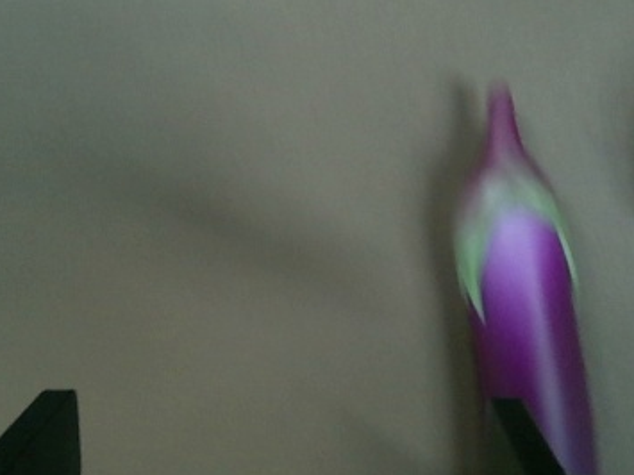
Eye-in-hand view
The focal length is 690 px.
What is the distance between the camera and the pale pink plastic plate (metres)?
Pale pink plastic plate not found
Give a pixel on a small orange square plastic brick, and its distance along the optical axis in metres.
No small orange square plastic brick in this image
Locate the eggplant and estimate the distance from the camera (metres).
(527, 313), 0.221 meters
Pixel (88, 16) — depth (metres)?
0.254
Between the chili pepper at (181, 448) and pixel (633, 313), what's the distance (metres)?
Not in view
